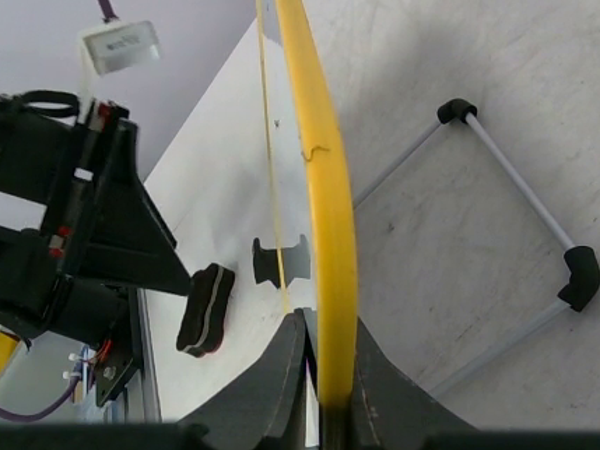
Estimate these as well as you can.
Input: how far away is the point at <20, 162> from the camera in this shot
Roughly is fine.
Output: 34 centimetres
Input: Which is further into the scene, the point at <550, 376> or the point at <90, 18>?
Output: The point at <90, 18>
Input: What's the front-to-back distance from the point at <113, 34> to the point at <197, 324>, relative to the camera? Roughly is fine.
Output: 6 centimetres
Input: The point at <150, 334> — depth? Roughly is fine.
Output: 52 centimetres
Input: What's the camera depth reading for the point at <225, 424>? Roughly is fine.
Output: 8 centimetres
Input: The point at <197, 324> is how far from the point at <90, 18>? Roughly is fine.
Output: 50 centimetres
